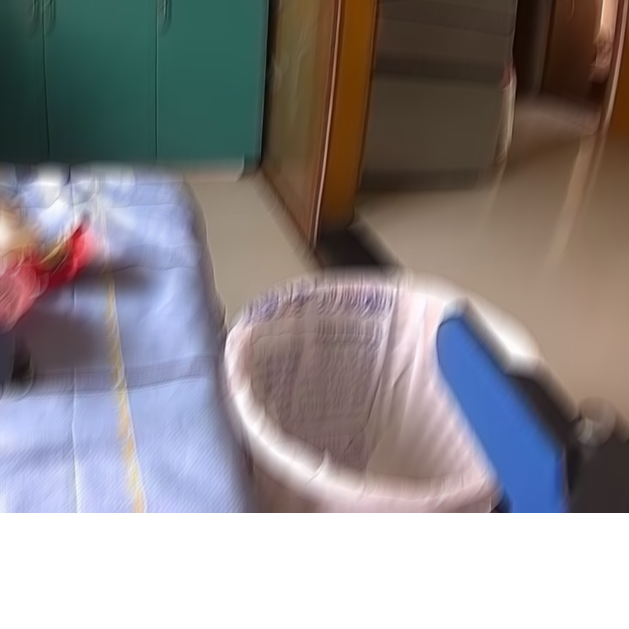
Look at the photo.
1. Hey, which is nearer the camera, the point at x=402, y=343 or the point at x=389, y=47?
The point at x=402, y=343
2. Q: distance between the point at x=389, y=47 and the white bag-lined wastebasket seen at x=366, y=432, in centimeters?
About 159.4 cm
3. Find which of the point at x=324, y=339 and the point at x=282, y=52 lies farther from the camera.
The point at x=282, y=52
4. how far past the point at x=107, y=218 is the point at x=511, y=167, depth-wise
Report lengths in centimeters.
About 203.3 cm
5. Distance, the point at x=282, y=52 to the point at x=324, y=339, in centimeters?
About 143.8 cm
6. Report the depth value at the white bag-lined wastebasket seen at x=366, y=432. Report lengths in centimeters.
About 59.2 cm
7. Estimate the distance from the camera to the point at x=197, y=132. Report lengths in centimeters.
About 191.6 cm
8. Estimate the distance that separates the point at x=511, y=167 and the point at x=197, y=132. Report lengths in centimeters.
About 167.1 cm
